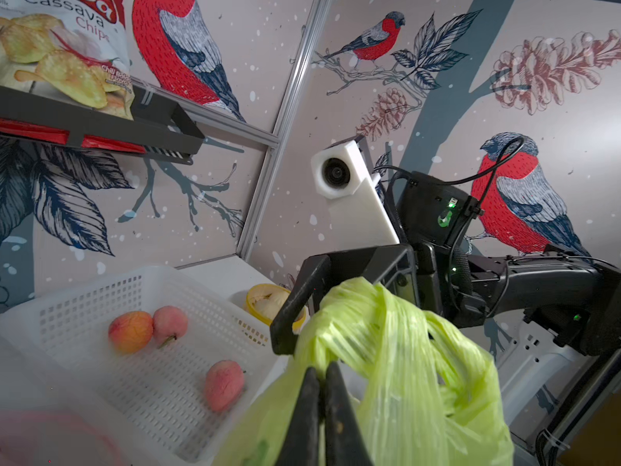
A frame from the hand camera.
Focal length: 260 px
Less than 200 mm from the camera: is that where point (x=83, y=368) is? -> no
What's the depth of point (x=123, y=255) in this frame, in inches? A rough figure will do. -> Estimated at 26 in.
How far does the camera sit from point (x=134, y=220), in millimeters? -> It's roughly 662 mm from the lens.
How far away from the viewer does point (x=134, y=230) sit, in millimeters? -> The camera is 672 mm from point (x=134, y=230).
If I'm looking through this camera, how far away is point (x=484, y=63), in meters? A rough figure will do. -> Close to 0.63 m.
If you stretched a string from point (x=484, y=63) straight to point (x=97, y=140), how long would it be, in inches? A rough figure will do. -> About 33 in.
